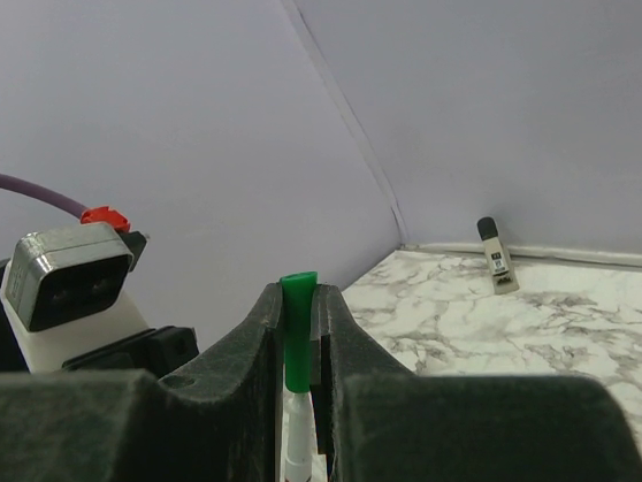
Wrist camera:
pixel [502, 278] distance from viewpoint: 627 mm
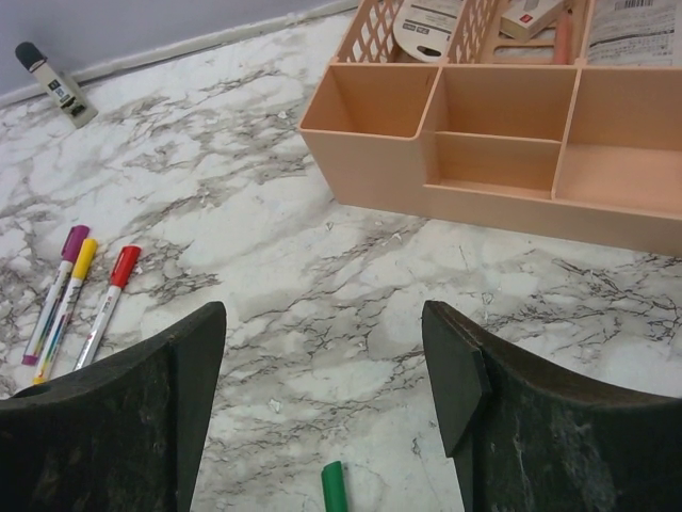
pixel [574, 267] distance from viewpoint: 273 mm
